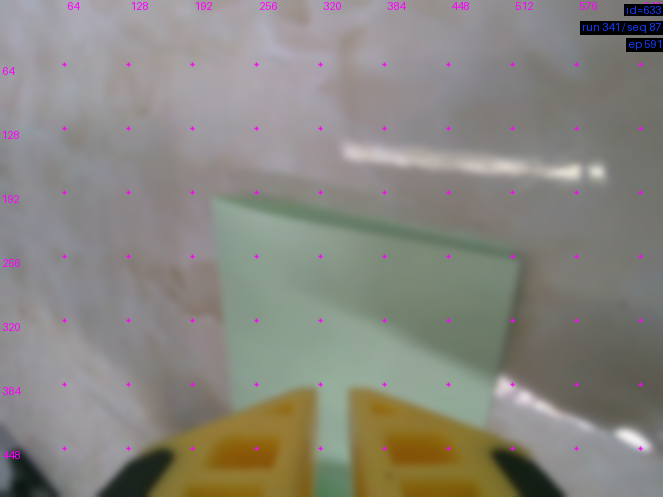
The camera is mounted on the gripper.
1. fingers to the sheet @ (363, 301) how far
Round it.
~0.03 m
